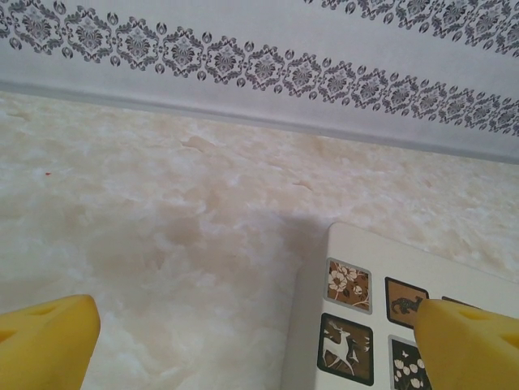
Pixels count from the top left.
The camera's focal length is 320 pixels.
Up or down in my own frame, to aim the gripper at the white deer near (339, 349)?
down
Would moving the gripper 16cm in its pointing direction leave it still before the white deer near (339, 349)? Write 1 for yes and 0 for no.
0
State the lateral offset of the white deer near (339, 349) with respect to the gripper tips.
2.2in right
